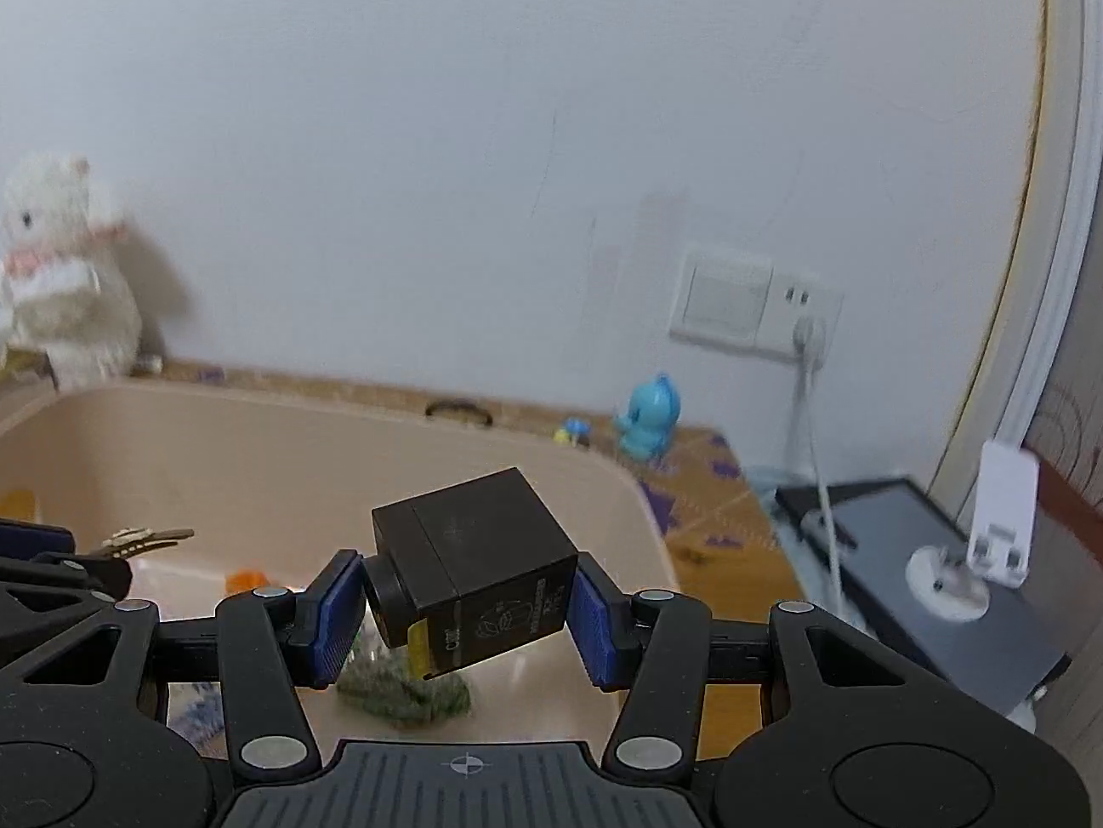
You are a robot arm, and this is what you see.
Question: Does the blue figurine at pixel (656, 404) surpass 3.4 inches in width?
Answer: nope

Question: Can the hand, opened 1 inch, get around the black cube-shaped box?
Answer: nope

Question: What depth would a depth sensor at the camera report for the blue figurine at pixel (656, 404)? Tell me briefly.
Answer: Close to 20.2 inches.

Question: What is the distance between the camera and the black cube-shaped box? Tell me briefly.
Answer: I'd estimate 4.8 inches.

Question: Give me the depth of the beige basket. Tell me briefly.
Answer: Around 12.0 inches.

